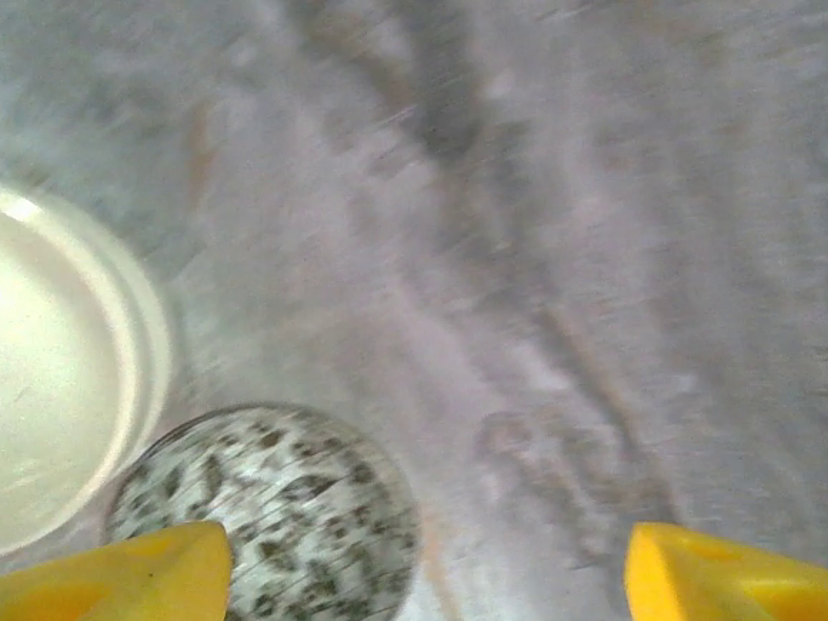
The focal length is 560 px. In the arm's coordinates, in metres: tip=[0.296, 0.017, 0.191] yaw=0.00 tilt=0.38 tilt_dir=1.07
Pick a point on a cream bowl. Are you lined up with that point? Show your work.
Cream bowl: pixel (29, 357)
Going straight down, the gripper lands at: (358, 374)
Offset right in the image ≈ -0.133 m
Offset up in the image ≈ 0.016 m
Image right, in the arm's axes = (cos(yaw), sin(yaw)) = (cos(0.00), sin(0.00)) = (1.000, 0.000)
Image up, in the arm's axes = (-sin(yaw), cos(yaw)) = (0.000, 1.000)
Move = offset right * image right + offset up * image up = -0.133 * (1.000, 0.000) + 0.016 * (0.000, 1.000) = (-0.133, 0.016) m
Goal = tip + move = (0.296, 0.017) + (-0.133, 0.016) = (0.163, 0.033) m
Distance to move = sqrt((-0.133)^2 + 0.016^2) = 0.134 m
Lined up (within 0.02 m)? 0.134 >= 0.02, so no
